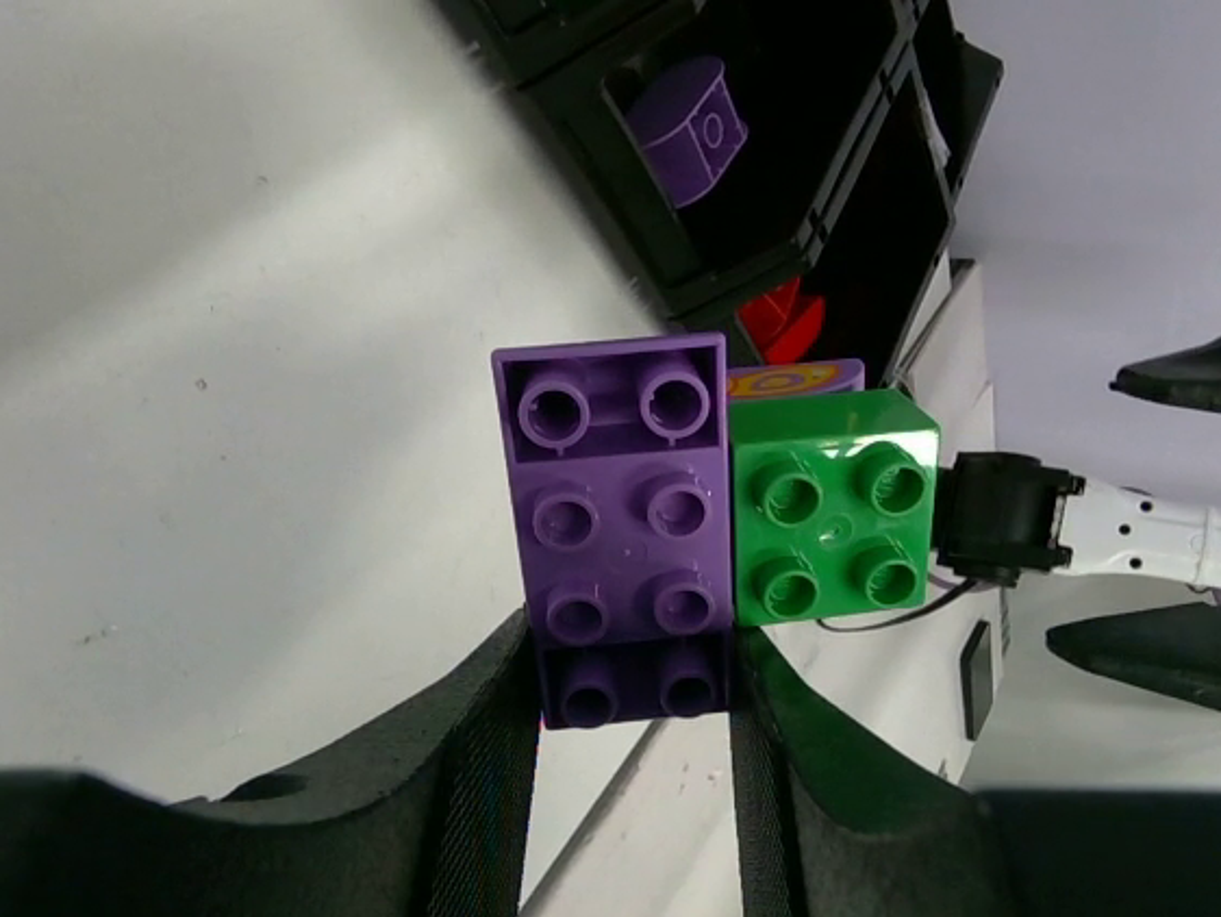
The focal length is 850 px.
Which side edge, right or left, could the green brick at (835,472) reach only after the longer sideways trip? left
Were the wrist camera rolled upside down about its lens axis, would the green brick at (835,472) show up to the left or right of the purple brick at (613,424)? left
